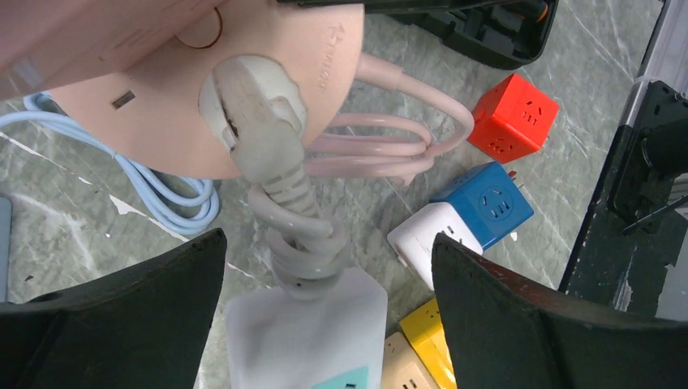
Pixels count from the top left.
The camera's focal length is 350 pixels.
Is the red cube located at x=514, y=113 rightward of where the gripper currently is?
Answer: Yep.
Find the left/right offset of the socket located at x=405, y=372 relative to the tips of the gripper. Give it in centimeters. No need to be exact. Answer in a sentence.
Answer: Measured left/right from the fingertips, the socket located at x=405, y=372 sits 5 cm to the right.
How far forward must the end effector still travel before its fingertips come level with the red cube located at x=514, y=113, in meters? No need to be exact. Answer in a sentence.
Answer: Moving straight along its axis, the tool tip reaches the level of the red cube located at x=514, y=113 after 0.20 m.
